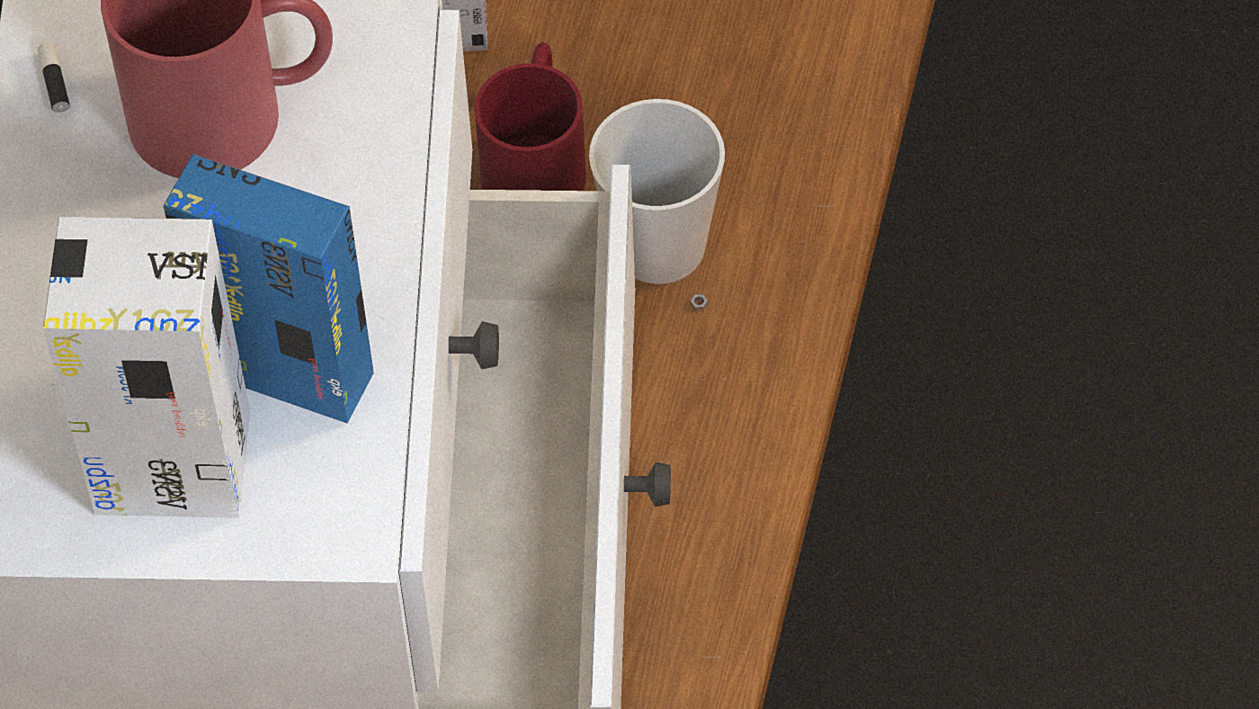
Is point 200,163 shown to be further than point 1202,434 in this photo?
No

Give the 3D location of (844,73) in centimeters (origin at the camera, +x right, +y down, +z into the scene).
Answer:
(14.5, -19.0, 259.2)

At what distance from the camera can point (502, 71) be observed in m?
2.499

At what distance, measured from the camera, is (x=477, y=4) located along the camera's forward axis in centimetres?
256.4

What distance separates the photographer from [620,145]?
2471 millimetres

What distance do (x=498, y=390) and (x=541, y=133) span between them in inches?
8.10

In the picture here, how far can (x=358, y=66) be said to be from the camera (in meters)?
2.206

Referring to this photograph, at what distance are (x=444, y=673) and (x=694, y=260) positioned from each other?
1.102 feet

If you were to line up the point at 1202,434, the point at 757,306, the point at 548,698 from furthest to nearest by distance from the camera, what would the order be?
the point at 1202,434 → the point at 757,306 → the point at 548,698

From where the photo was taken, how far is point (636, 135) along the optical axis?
2.473 m

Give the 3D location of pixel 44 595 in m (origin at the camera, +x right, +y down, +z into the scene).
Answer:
(-0.312, 0.128, 2.049)

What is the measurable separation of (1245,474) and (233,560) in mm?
1532

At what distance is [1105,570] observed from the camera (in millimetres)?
3323

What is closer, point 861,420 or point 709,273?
point 709,273

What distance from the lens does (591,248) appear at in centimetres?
243.2

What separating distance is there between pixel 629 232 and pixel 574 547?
0.200 meters

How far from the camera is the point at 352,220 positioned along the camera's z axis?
214.9 cm
